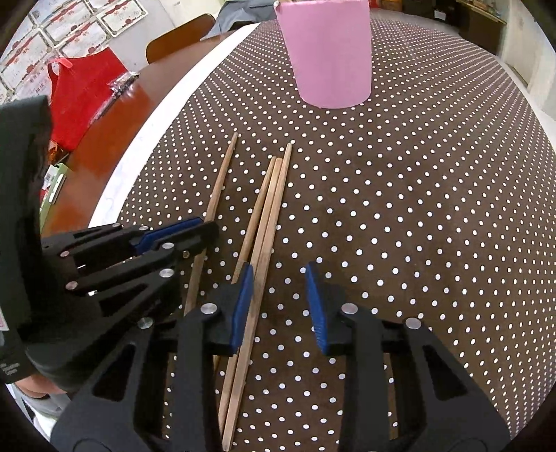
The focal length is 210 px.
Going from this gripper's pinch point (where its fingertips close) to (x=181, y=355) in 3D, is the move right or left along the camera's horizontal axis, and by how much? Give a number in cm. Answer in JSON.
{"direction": "left", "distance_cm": 3.0}

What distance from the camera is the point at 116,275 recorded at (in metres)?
0.075

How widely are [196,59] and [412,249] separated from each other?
1.712 feet

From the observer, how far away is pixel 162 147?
0.229 m

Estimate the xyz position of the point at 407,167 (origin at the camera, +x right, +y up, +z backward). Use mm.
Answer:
(98, 36, -138)

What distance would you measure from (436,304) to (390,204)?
0.245 feet

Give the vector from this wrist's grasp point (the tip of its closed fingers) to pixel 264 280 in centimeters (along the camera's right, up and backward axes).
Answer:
(-0.9, -0.5, -0.3)

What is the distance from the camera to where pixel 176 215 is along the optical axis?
175 mm

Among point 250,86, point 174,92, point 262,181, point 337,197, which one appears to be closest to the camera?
point 337,197

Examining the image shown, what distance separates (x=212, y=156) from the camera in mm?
194

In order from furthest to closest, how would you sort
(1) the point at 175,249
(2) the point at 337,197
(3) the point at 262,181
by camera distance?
(3) the point at 262,181 > (2) the point at 337,197 > (1) the point at 175,249

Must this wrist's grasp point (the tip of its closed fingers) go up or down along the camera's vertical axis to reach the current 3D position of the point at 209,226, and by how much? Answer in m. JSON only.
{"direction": "up", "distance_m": 0.029}

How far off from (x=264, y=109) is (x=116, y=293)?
20.4cm

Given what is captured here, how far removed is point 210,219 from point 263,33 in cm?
43.0

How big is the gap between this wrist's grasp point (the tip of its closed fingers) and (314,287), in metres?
0.038

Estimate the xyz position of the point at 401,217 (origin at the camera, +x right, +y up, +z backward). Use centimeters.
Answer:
(8.2, -0.2, -12.5)

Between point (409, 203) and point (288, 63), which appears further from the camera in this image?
point (288, 63)

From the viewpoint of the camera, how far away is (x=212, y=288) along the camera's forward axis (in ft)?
0.457

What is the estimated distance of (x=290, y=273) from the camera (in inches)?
5.14

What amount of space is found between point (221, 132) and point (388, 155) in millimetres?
161

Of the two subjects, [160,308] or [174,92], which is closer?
[160,308]

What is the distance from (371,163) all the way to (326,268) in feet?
0.276

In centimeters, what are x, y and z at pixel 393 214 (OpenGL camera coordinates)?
(7.7, 0.0, -12.8)

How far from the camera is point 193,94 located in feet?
0.889

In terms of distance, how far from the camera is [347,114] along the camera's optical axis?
0.570 feet

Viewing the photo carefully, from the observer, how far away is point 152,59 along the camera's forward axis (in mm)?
666

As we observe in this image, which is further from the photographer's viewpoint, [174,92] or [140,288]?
[174,92]
